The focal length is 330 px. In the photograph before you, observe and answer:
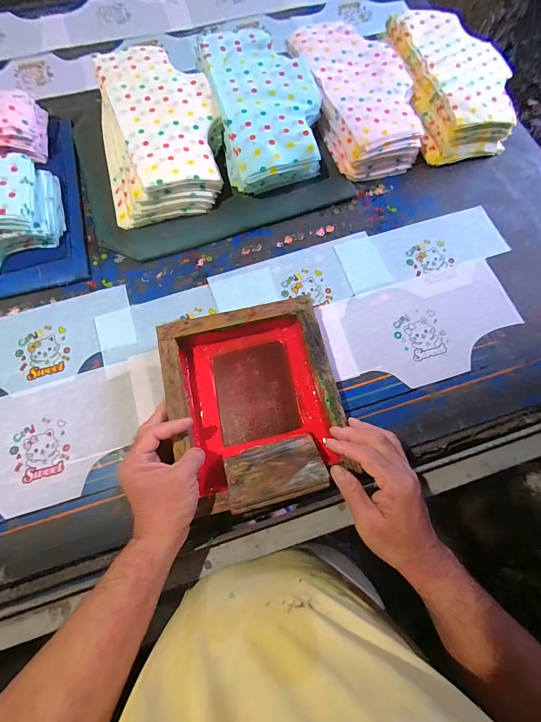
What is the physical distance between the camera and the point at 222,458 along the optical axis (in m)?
0.44

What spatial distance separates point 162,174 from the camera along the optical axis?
0.50 m

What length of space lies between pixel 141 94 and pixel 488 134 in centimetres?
63.0

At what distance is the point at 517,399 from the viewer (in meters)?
0.51

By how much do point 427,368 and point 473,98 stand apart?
515mm

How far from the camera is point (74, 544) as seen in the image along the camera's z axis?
0.43m

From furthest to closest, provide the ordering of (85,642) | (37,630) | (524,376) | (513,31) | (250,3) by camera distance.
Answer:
1. (513,31)
2. (250,3)
3. (524,376)
4. (37,630)
5. (85,642)

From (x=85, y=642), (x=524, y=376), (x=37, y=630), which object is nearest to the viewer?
(x=85, y=642)

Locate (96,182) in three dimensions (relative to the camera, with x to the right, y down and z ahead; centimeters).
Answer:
(-31.7, -32.4, 59.5)

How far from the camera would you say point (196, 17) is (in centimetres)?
79.7

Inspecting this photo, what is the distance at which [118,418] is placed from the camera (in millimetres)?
468

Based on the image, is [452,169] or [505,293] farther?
[452,169]

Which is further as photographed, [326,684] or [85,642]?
[85,642]

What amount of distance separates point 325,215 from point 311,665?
0.60m

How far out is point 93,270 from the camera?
54.7cm

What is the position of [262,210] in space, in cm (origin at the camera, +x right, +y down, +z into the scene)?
(-1.5, -26.5, 57.6)

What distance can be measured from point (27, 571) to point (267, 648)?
35.2cm

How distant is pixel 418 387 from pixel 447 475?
126mm

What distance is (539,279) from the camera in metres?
0.56

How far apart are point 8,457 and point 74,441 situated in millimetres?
88

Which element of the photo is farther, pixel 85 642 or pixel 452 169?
pixel 452 169

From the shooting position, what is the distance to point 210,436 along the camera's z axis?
455 millimetres

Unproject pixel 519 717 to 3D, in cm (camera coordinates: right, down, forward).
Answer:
(22.1, 31.6, 29.1)
